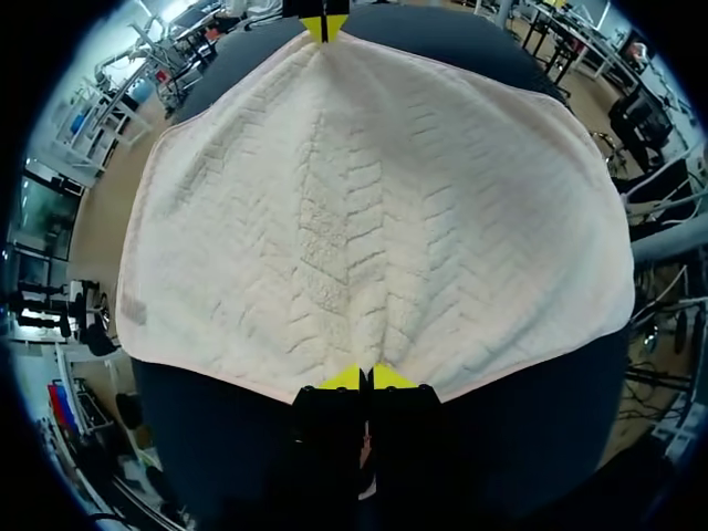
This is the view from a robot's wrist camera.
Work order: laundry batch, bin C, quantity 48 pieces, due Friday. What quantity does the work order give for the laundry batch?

48 pieces

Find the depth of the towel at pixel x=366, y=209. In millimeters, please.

The estimated depth of the towel at pixel x=366, y=209 from the camera is 168mm.

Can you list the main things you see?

A pale cloth, yellow-tipped grippers, a dark surface, tables and chairs.

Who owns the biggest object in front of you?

I can't tell who owns it from a photo.

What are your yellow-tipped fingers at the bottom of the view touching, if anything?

The edge of a pale, textured cloth.

